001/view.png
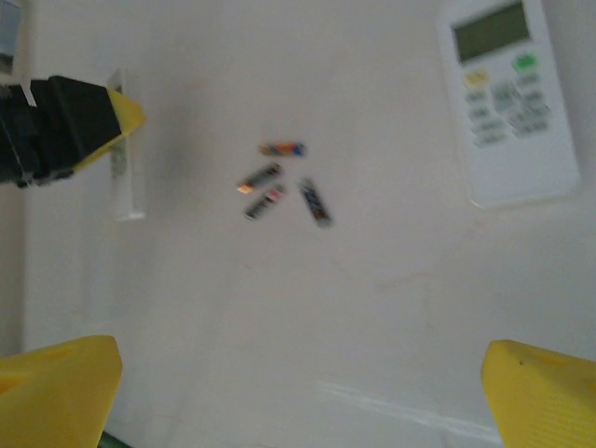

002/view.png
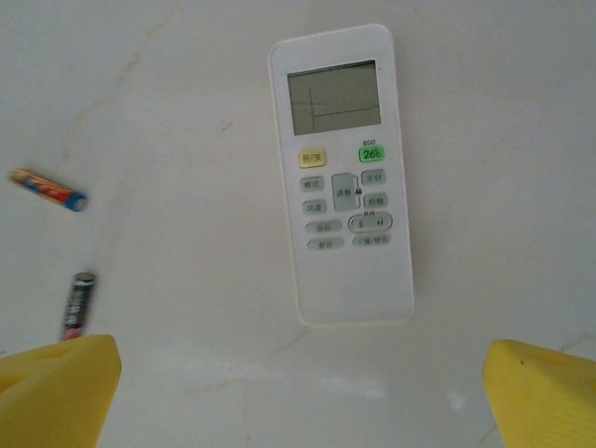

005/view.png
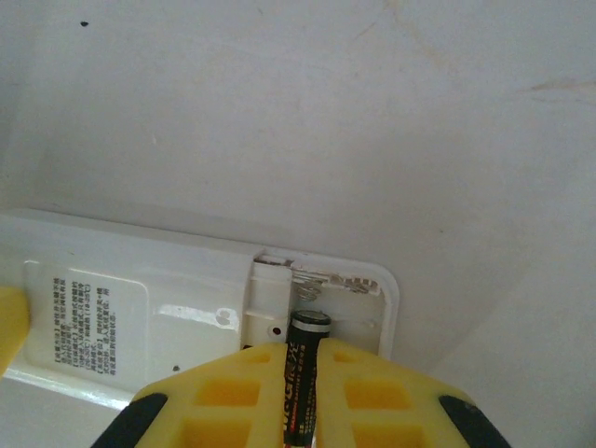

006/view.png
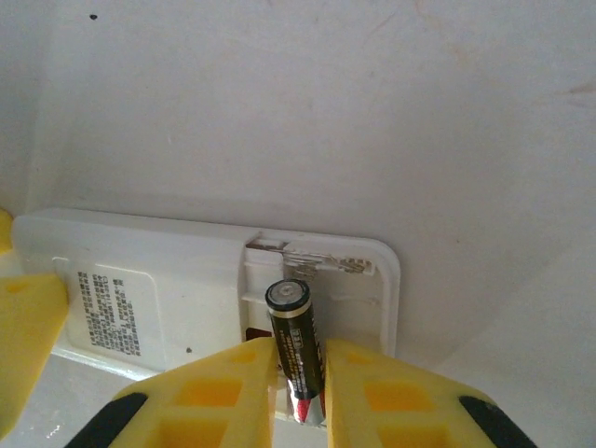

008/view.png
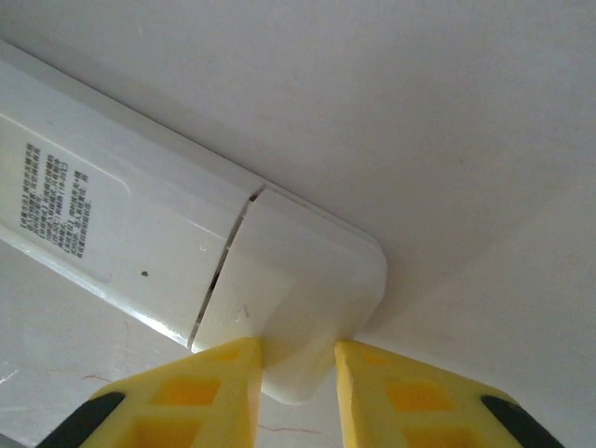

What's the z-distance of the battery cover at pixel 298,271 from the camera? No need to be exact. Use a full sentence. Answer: The distance between the lens and the battery cover at pixel 298,271 is 83 mm.
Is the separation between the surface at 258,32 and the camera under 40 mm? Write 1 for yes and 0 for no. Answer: 0
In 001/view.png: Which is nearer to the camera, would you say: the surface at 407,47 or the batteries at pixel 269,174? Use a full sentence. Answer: Of the surface at 407,47 and the batteries at pixel 269,174, nearest the camera position is the surface at 407,47.
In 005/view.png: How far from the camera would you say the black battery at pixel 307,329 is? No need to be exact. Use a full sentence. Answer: The range from the camera to the black battery at pixel 307,329 is 87 mm.
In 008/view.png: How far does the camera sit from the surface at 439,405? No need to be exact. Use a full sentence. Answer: Looking through the camera, the surface at 439,405 is about 64 mm away.
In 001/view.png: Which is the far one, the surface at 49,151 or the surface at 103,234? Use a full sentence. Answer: In terms of distance to the camera, between the surface at 49,151 and the surface at 103,234 the larger belongs to the surface at 103,234.
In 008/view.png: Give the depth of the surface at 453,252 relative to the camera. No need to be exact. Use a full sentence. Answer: The estimated depth of the surface at 453,252 from the camera is 86 mm.
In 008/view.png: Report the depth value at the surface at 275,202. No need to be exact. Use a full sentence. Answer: The camera is separated from the surface at 275,202 by 83 mm.
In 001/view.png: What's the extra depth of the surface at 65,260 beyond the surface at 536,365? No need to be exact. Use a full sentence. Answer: Along the depth axis, the surface at 65,260 lies beyond the surface at 536,365 by 463 mm.
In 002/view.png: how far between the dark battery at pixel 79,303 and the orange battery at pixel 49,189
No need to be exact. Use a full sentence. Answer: Taking depth into account, the dark battery at pixel 79,303 and the orange battery at pixel 49,189 are 65 mm apart.
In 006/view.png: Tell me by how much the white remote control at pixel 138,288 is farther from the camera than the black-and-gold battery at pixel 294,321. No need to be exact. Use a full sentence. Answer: The white remote control at pixel 138,288 is farther from the camera than the black-and-gold battery at pixel 294,321 by 22 mm.
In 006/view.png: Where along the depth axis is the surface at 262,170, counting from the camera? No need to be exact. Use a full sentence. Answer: The camera sees the surface at 262,170 at a depth of 98 mm.
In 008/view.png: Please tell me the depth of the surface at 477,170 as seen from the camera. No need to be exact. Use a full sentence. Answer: The surface at 477,170 lies at roughly 79 mm from the camera.
